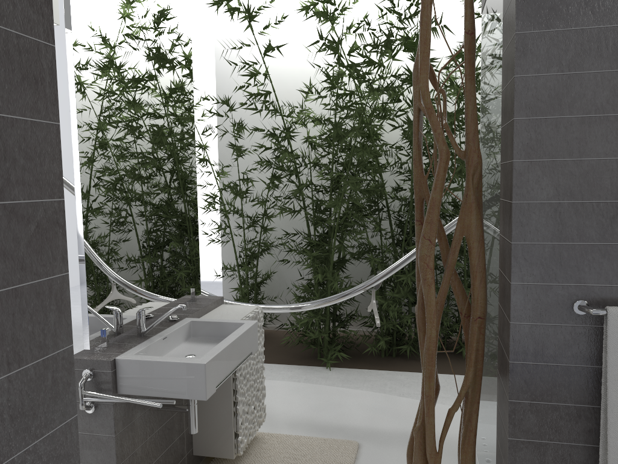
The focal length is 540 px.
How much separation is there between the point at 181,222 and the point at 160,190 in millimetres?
292

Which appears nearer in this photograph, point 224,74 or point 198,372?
point 198,372

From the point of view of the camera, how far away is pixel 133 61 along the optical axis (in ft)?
8.23

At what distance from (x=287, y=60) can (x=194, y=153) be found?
127 inches

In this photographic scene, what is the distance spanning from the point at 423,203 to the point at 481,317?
472 millimetres

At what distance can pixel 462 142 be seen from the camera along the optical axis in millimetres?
5031

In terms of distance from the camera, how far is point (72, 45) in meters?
2.09

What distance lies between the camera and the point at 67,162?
8905mm

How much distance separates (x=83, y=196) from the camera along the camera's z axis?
7.07ft

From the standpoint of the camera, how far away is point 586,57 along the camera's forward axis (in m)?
1.65

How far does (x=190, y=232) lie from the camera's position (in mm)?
3117

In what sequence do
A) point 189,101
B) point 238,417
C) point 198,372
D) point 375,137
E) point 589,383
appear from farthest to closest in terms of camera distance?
point 375,137
point 189,101
point 238,417
point 198,372
point 589,383

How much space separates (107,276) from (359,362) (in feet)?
10.9

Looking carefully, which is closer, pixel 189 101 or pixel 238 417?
pixel 238 417

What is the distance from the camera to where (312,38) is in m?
5.92

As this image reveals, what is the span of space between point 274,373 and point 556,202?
139 inches

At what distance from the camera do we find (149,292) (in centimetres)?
266

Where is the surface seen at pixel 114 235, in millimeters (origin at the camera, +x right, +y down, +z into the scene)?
(-859, 17, 2369)

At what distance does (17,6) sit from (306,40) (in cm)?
540

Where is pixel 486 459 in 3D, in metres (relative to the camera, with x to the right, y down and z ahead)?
(0.83, 1.06, 2.50)

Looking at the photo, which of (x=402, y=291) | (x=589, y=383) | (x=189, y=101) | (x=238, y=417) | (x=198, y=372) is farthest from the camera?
(x=402, y=291)

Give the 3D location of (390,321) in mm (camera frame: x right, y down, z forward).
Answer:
(804, 888, 5300)

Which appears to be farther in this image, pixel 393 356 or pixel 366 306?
pixel 366 306
